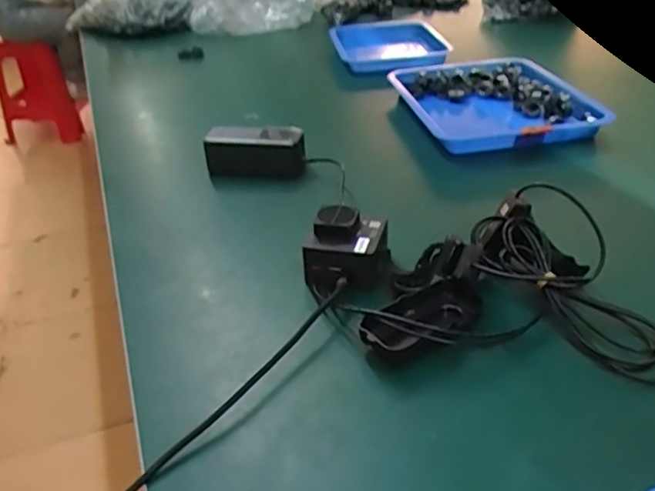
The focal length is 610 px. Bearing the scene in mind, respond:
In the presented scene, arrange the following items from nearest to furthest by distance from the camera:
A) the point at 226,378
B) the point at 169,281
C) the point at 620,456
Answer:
the point at 620,456, the point at 226,378, the point at 169,281

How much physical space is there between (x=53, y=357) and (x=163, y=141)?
33.65 inches

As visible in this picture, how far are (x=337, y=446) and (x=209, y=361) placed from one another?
0.144m

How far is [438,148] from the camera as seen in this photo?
2.792 ft

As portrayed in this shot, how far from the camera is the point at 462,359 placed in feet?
1.652

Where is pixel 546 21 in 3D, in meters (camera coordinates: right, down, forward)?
(0.513, -0.526, 1.433)

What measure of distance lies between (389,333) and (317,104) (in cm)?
72.3

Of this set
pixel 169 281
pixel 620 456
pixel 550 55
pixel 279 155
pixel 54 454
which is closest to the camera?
pixel 620 456

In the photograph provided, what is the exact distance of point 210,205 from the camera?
76.0 cm

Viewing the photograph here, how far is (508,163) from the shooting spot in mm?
815

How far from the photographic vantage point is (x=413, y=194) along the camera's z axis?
0.778m

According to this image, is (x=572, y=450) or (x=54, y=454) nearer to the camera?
(x=572, y=450)

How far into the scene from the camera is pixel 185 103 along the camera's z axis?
1.111m

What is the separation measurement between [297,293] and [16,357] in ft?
3.930

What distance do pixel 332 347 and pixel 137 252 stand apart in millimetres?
243

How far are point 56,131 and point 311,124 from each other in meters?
1.253

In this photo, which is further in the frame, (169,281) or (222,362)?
(169,281)

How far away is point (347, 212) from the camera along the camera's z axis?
0.610 metres

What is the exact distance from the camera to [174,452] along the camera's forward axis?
1.431ft

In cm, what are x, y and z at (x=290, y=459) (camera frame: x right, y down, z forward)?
(-2.6, 15.1, 43.3)

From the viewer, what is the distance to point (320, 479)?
0.420m

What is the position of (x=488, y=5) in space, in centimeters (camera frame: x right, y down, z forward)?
(37.2, -55.4, 140.9)

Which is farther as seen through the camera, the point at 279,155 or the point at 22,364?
the point at 22,364
